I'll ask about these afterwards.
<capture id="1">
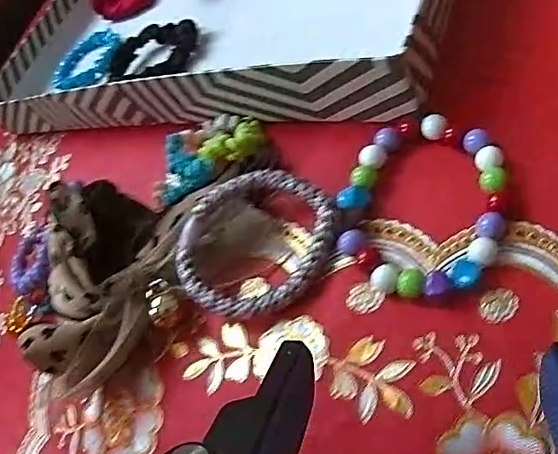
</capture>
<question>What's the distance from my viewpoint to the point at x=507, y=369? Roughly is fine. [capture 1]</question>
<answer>Around 142 millimetres.</answer>
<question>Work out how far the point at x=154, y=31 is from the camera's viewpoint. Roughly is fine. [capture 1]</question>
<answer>Around 314 millimetres.</answer>
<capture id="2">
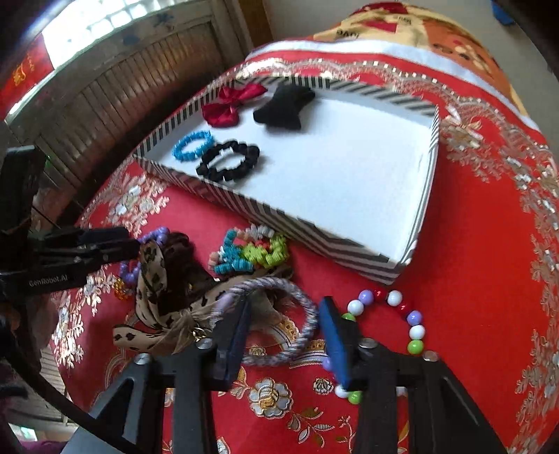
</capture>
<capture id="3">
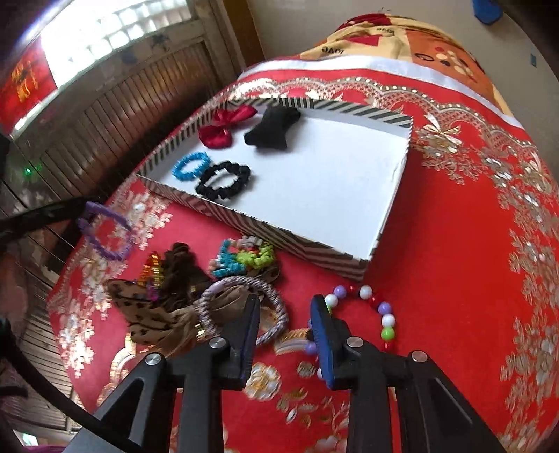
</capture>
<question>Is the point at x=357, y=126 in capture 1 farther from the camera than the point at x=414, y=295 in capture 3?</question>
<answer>Yes.</answer>
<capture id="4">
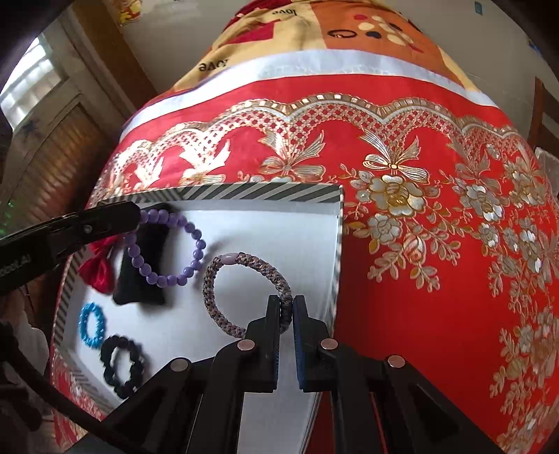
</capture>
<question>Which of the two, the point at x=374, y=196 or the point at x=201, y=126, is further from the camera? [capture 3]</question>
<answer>The point at x=201, y=126.</answer>
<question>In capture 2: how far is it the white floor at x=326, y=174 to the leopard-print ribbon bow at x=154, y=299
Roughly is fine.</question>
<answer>Around 164 millimetres.</answer>
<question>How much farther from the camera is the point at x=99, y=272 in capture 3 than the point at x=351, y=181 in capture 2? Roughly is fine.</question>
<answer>56 millimetres.</answer>
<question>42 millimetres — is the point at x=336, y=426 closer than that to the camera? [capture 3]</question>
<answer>No.</answer>
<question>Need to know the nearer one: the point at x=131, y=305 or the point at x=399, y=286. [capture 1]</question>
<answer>The point at x=399, y=286.</answer>
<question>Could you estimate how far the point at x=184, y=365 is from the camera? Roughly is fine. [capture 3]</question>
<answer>Around 65 millimetres.</answer>
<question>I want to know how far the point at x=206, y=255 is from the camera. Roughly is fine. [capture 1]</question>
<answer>Around 205 millimetres.</answer>
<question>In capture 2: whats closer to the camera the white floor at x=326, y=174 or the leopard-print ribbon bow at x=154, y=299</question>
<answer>The leopard-print ribbon bow.</answer>
